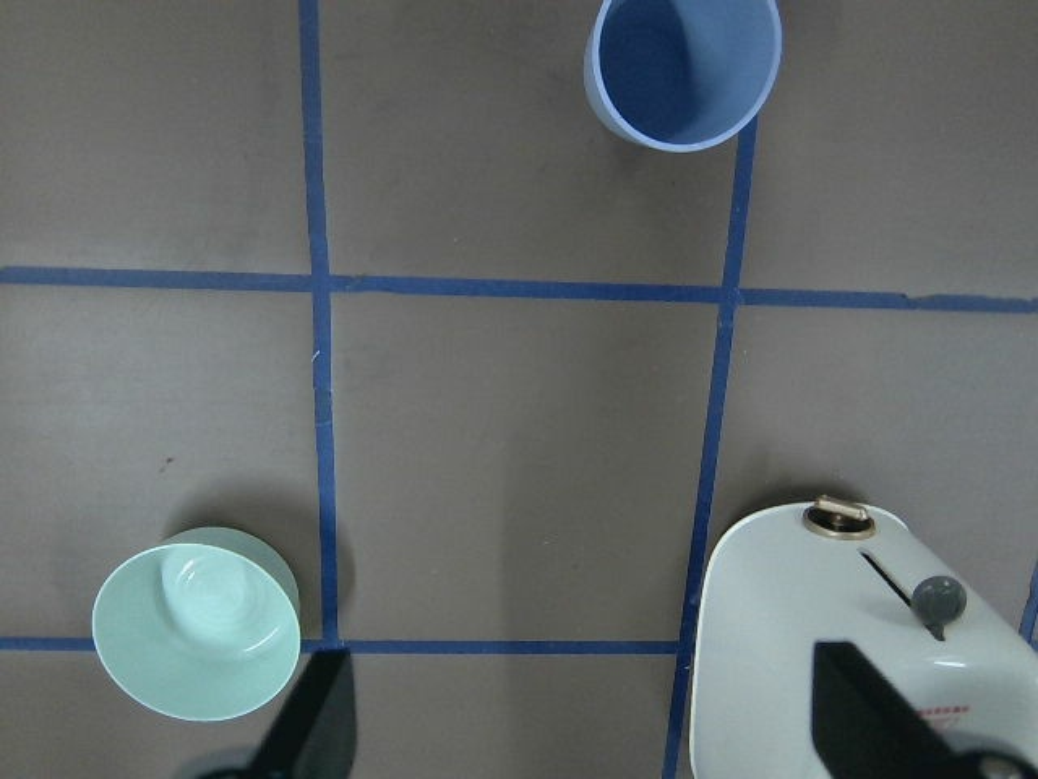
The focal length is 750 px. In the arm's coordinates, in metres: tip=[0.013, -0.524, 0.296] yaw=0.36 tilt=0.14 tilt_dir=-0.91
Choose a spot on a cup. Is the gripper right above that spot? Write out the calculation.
Cup: pixel (197, 617)
Where the gripper would land: (523, 376)
Gap right in the image ≈ -0.212 m
Gap up in the image ≈ -0.155 m
Image right, in the arm's axes = (cos(yaw), sin(yaw)) = (cos(0.36), sin(0.36)) = (0.936, 0.352)
Image up, in the arm's axes = (-sin(yaw), cos(yaw)) = (-0.352, 0.936)
Move = gap right × image right + gap up × image up = -0.212 × (0.936, 0.352) + (-0.155) × (-0.352, 0.936) = (-0.144, -0.220) m
New position = tip + move = (0.013, -0.524) + (-0.144, -0.220) = (-0.131, -0.744) m
Distance to move = √((-0.144)² + (-0.220)²) = 0.263 m
Lined up (within 0.02 m)? 0.263 ≥ 0.02, so no
